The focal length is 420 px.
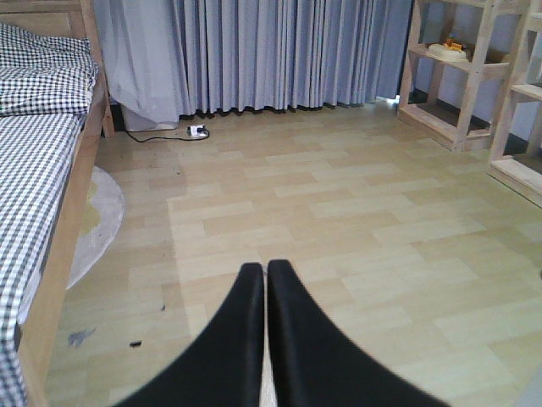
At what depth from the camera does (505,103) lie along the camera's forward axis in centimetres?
210.0

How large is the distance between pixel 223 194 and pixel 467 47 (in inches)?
69.57

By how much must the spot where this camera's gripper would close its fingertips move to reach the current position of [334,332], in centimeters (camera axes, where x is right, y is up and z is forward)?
(1.3, 0.2, -3.9)

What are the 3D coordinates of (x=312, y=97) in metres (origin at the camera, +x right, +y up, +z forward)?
(0.367, 0.638, 3.066)

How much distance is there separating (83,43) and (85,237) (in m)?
1.230

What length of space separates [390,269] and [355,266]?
0.424 feet

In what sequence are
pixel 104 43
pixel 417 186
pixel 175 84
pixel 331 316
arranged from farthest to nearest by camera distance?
pixel 175 84 > pixel 104 43 > pixel 417 186 > pixel 331 316

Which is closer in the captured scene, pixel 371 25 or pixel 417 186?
pixel 417 186

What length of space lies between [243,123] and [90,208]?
51.52 inches

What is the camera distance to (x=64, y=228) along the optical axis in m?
1.157

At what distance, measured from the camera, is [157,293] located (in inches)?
55.93

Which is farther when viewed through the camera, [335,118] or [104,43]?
[335,118]

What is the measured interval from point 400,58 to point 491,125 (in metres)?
0.903

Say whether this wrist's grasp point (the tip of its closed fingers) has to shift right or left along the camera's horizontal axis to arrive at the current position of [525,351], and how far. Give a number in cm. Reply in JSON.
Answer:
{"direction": "right", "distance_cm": 77.0}

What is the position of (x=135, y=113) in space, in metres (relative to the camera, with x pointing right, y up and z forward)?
(-0.792, 0.448, 2.613)

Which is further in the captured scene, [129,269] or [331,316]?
[129,269]

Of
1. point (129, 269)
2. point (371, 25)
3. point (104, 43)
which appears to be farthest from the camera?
point (371, 25)

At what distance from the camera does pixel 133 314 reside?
4.390ft

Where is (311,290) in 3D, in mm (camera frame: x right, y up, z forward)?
(167, -362, 1448)

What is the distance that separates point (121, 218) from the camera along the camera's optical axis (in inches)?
71.34

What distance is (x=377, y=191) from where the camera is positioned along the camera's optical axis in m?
2.075

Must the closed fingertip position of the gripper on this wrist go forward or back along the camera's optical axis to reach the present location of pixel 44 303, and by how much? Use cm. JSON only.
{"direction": "forward", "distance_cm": 78.3}

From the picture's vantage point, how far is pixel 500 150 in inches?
86.99

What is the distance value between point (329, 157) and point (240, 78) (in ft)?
2.970

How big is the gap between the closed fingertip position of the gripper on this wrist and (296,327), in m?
0.039

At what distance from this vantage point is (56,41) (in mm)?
2277

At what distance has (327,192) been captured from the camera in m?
2.050
